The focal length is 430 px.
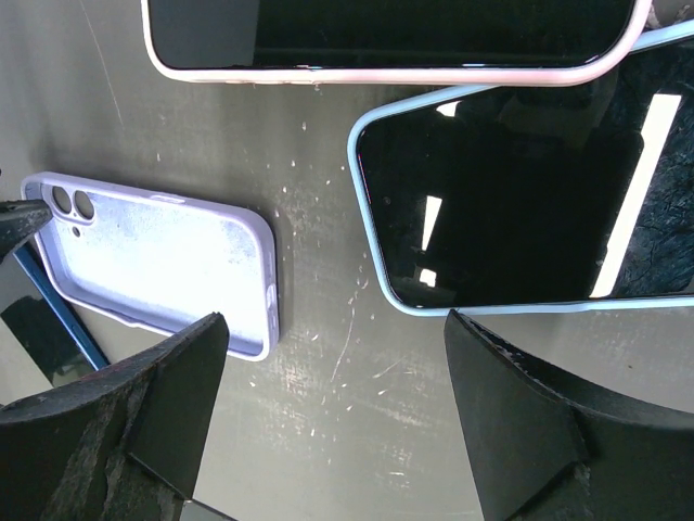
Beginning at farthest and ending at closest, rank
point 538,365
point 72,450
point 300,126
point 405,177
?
1. point 300,126
2. point 405,177
3. point 538,365
4. point 72,450

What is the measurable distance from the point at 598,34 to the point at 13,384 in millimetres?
452

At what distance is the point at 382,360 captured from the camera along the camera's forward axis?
0.620 ft

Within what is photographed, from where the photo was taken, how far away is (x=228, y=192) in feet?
0.61

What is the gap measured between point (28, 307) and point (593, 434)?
32.2 cm

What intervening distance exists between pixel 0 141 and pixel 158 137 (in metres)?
0.12

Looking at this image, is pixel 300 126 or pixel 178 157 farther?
pixel 178 157

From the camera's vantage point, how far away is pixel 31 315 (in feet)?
0.90

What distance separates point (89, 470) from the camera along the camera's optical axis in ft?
0.22

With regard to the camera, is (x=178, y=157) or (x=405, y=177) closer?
(x=405, y=177)

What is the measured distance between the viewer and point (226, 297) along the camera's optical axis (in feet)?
0.68

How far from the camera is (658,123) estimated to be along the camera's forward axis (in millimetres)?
108

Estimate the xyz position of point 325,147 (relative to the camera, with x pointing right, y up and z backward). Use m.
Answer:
(-0.008, 0.044, -0.159)

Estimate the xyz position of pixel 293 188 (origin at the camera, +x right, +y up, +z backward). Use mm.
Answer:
(-22, 31, -172)

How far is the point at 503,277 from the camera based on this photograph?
0.14 m

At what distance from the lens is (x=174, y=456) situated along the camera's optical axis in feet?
0.33

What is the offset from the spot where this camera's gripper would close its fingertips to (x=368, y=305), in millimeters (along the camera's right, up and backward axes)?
(13, 3, -31)

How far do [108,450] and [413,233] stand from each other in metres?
0.11

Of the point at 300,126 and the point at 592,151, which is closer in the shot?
the point at 592,151

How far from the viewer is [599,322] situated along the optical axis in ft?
0.48

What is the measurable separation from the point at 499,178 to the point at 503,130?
0.01m

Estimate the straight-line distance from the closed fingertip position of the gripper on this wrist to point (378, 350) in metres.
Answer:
0.05

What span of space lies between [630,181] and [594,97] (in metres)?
0.03

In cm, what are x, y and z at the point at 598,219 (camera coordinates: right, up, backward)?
(7.3, 1.3, -12.2)

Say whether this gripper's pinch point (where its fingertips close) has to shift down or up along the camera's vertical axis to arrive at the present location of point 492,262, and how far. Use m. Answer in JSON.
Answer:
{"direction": "up", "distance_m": 0.021}

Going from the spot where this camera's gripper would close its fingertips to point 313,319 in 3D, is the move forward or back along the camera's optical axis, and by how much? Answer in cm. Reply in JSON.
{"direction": "forward", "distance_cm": 4.6}

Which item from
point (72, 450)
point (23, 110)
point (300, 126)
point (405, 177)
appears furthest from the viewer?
point (23, 110)
